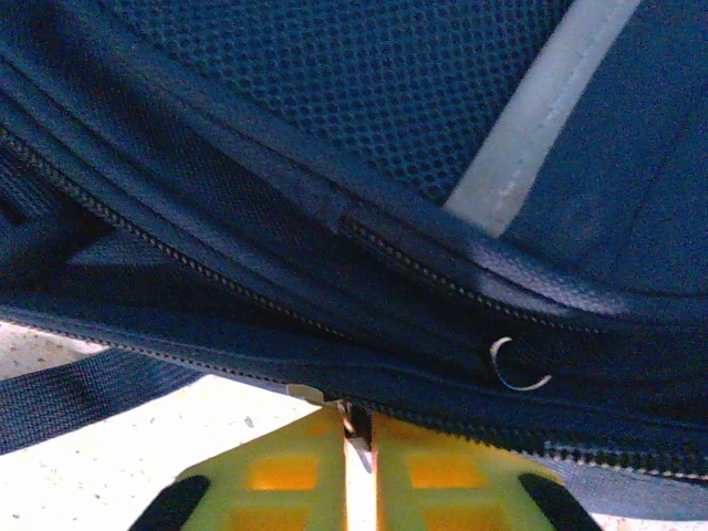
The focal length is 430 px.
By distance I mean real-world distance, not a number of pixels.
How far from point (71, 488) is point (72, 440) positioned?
0.017 m

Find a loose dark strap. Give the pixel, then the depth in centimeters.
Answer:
(77, 393), 16.1 centimeters

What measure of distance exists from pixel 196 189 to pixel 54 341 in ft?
0.389

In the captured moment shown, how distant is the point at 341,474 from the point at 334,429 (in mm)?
11

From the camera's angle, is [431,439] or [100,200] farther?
[100,200]

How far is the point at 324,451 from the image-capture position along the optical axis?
7.0 cm

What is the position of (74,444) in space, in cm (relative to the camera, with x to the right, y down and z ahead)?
(-10.7, 6.6, 16.3)

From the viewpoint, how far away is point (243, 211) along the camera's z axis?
0.309 feet

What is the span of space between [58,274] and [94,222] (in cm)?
1.6

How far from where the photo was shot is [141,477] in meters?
0.162

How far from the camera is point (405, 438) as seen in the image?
75 mm

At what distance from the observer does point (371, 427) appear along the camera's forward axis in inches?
3.31

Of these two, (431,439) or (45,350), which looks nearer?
(431,439)

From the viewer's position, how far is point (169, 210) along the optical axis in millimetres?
94

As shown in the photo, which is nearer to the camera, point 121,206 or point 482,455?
point 482,455

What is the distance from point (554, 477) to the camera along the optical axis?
0.063 metres

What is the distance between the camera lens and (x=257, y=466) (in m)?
0.070

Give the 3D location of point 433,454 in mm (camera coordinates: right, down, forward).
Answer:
(13, 30, 70)
